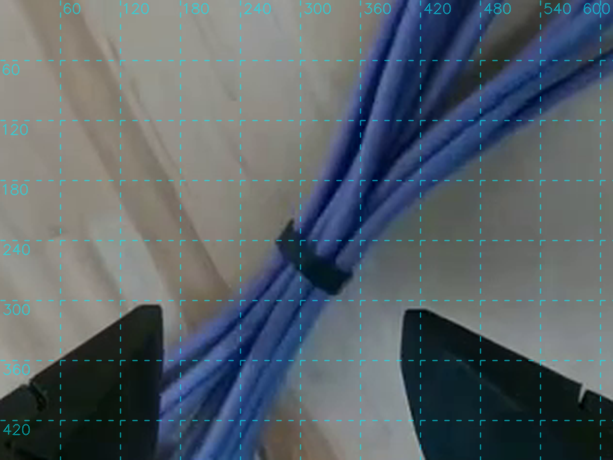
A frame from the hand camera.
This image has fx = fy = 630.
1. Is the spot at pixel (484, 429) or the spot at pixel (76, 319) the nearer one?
The nearer one is the spot at pixel (484, 429).
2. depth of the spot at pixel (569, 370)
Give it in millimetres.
Looks like 128 millimetres.
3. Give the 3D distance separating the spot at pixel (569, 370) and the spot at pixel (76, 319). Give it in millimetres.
I'd say 99 millimetres.
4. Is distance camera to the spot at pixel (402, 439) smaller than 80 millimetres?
no
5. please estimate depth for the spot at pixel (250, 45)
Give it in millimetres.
Roughly 113 millimetres from the viewpoint.
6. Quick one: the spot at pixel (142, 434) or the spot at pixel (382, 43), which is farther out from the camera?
Probably the spot at pixel (382, 43).
